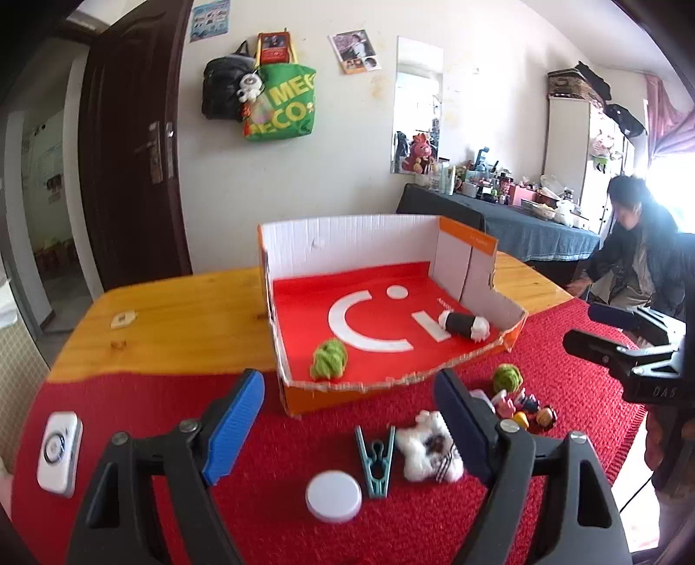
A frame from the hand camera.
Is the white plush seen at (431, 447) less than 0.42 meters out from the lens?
Yes.
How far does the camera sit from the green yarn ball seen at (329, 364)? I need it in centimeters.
22.9 centimeters.
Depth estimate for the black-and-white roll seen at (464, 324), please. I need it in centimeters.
29.2 centimeters.
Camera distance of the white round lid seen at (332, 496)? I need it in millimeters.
144 millimeters.
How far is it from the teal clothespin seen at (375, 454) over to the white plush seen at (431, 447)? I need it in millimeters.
44 millimeters.
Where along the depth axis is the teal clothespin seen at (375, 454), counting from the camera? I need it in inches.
6.9 inches.
